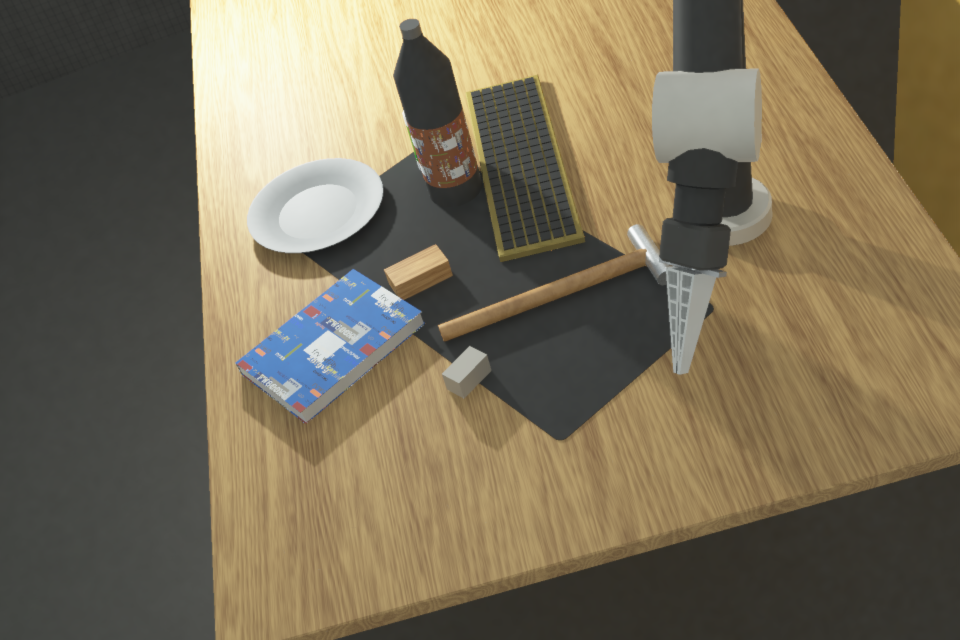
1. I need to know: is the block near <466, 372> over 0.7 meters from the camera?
yes
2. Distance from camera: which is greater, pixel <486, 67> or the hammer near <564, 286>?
pixel <486, 67>
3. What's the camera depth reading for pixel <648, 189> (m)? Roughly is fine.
1.9 meters
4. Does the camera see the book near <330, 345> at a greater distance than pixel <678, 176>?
yes
